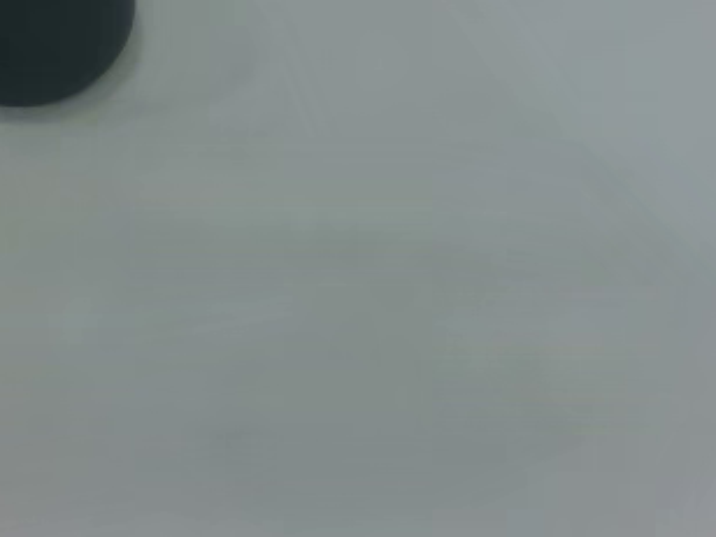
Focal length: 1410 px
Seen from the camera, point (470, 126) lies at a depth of 22.2 inches.
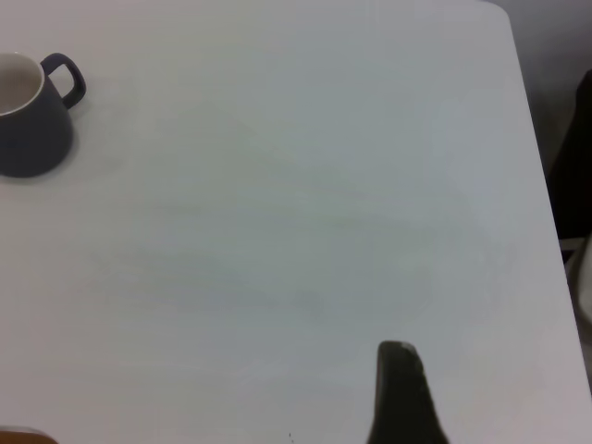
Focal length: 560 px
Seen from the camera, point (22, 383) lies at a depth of 17.5 inches.
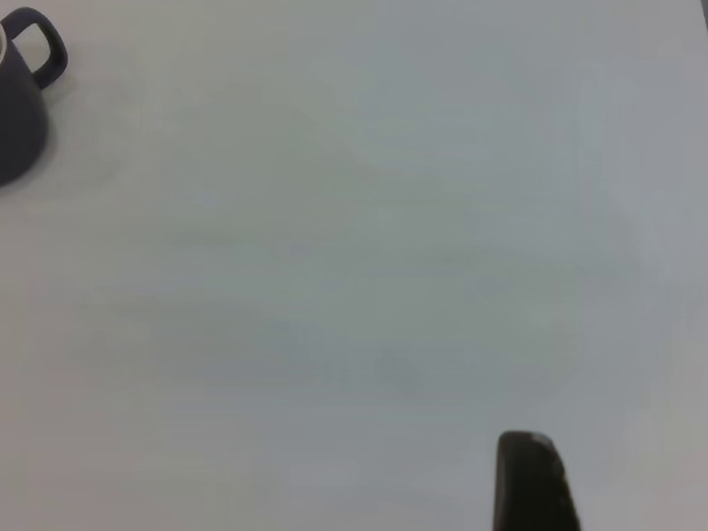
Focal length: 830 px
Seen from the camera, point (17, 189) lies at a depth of 21.5 inches.
